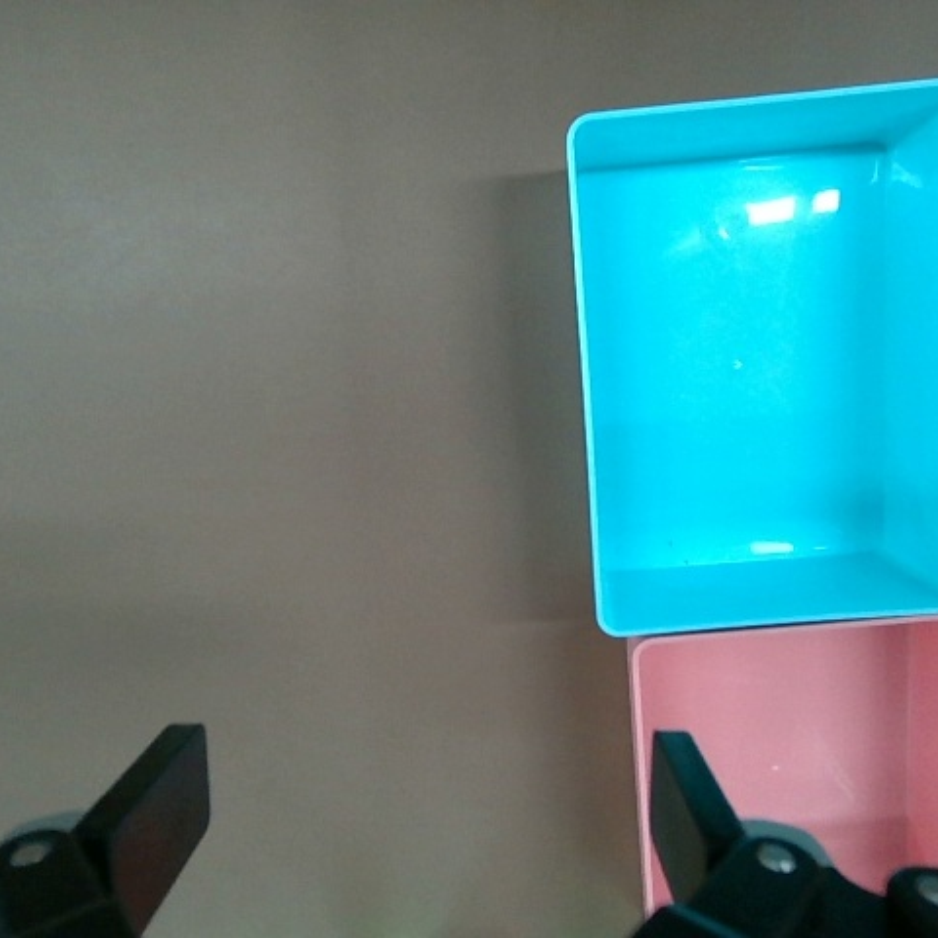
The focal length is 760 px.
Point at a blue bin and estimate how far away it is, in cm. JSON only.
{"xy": [782, 245], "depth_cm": 54.0}
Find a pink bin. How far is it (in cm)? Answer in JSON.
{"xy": [852, 733], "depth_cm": 60.5}
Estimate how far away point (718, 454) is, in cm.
57.1
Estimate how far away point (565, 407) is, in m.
0.566
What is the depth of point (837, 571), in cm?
55.2
